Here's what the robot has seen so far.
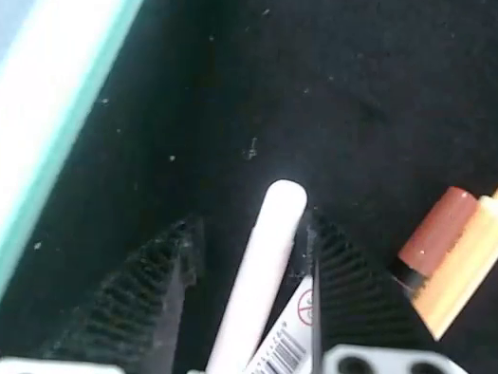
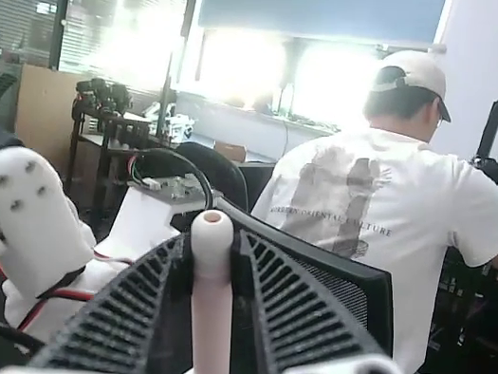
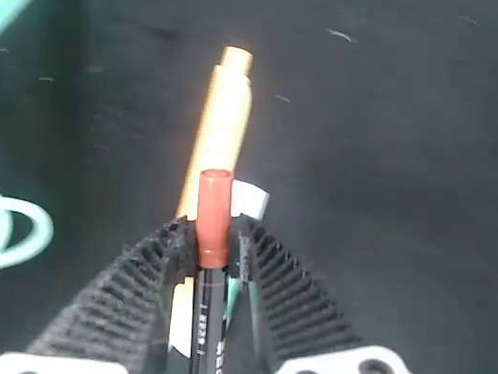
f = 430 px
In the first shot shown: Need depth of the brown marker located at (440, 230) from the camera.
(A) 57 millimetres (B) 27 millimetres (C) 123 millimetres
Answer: (C) 123 millimetres
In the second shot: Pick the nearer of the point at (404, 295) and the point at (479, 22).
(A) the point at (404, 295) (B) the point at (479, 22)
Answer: (A) the point at (404, 295)
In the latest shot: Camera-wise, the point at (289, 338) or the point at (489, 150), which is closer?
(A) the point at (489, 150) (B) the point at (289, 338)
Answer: (B) the point at (289, 338)
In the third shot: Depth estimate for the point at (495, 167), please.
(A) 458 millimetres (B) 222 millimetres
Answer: (B) 222 millimetres
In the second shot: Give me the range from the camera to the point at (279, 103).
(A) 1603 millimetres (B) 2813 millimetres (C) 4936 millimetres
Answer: (B) 2813 millimetres
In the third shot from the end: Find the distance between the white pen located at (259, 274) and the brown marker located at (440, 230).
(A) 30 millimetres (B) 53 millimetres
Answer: (B) 53 millimetres
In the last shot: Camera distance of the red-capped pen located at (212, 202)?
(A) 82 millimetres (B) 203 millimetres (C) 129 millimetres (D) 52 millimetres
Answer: (C) 129 millimetres
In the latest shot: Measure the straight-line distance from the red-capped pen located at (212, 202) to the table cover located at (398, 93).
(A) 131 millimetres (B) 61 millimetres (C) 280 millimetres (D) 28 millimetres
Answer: (A) 131 millimetres
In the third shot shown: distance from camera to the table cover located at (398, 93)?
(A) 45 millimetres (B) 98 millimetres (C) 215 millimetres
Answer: (C) 215 millimetres
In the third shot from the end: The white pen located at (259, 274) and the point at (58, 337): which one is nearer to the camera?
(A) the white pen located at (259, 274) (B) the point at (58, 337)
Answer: (B) the point at (58, 337)
